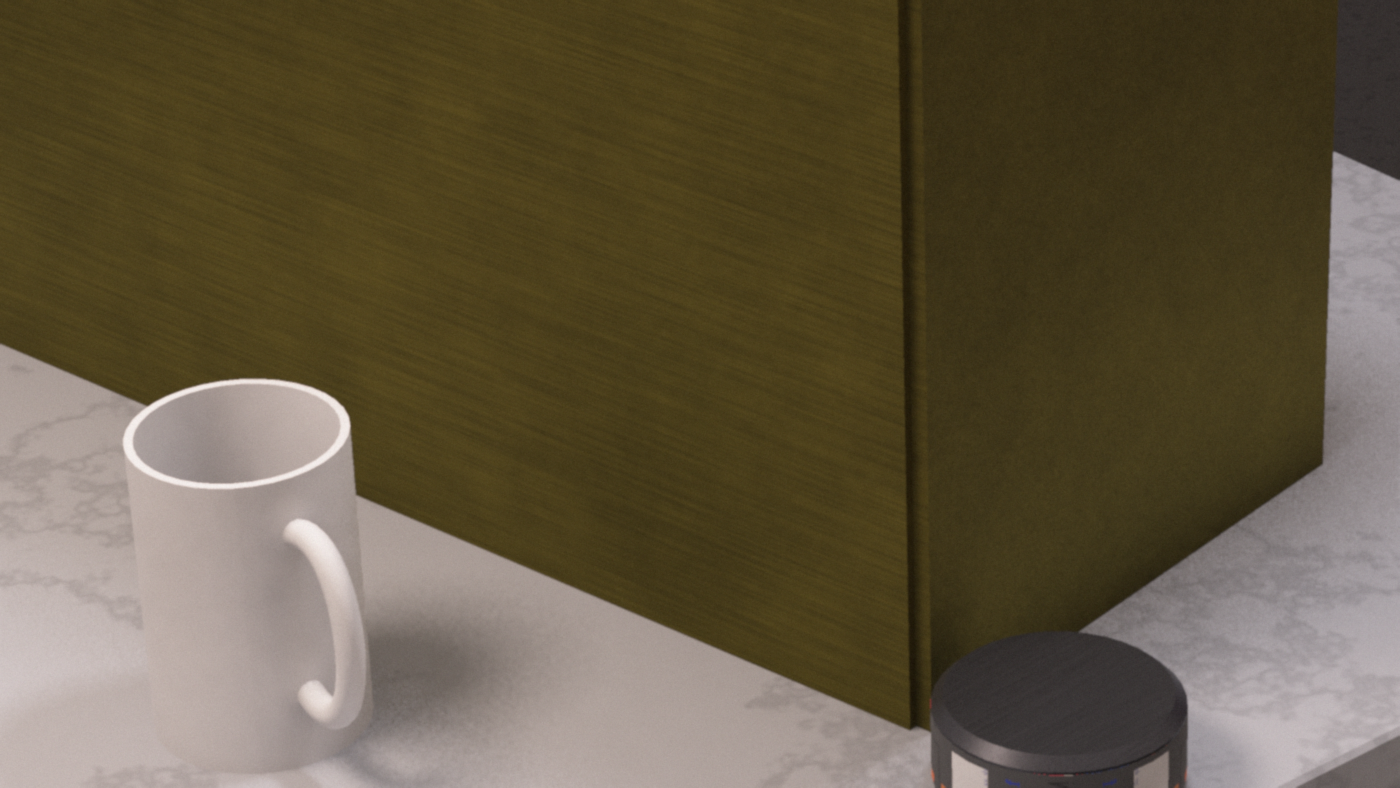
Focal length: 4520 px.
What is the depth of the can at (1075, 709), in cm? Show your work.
Physical size ≈ 8.4 cm
Opposite edges: (931, 709), (1187, 709)
Size in pixels = 1187 - 931 = 256 px
Depth = focal length × physical size / size in pixels = 4520 × 8.4 / 256 = 148.3 cm
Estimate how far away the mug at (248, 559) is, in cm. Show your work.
Physical size ≈ 13.4 cm
Opposite edges: (231, 380), (270, 772)
Size in pixels = √((270 - 231)² + (772 - 380)²) = 394 px
Depth = focal length × physical size / size in pixels = 4520 × 13.4 / 394 = 153.7 cm
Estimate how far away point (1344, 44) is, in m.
3.779
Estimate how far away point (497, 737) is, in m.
1.547
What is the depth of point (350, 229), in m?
1.639
